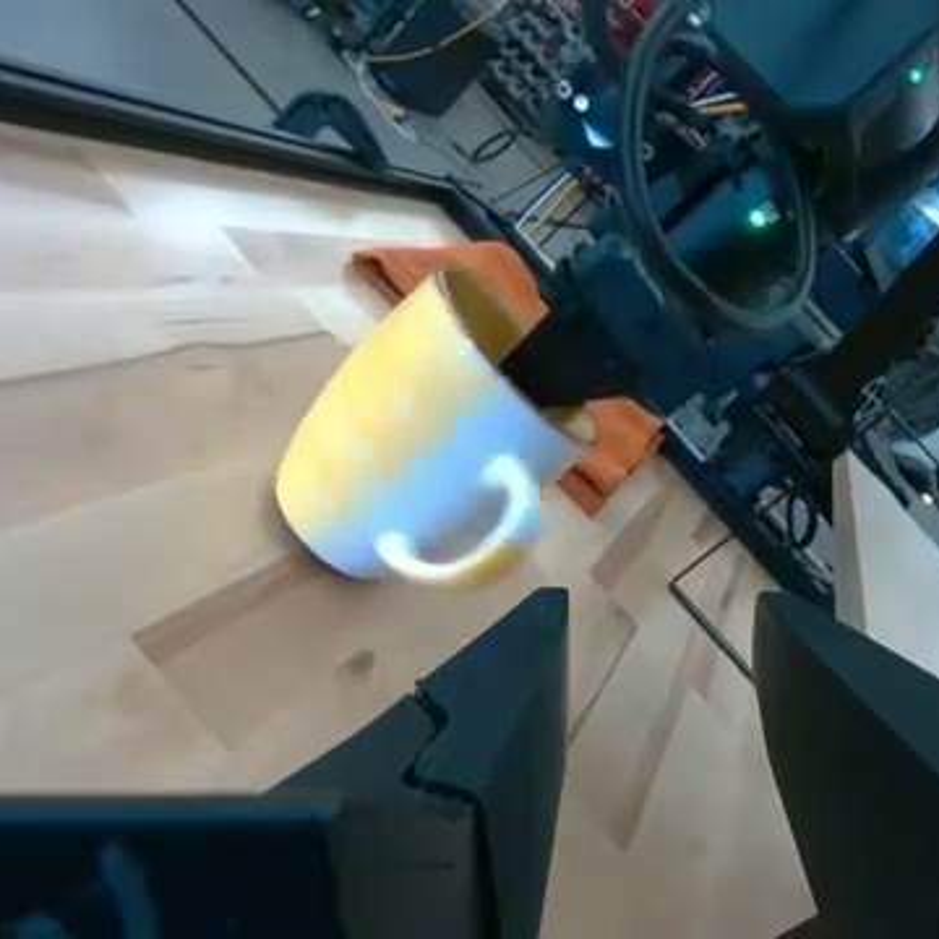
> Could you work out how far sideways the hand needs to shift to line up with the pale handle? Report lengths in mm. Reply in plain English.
The horizontal offset in the image from the tool tip to the pale handle is 46 mm left.
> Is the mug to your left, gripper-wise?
yes
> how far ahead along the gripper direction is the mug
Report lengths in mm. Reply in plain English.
To be level with the mug, the gripper must still advance 177 mm.
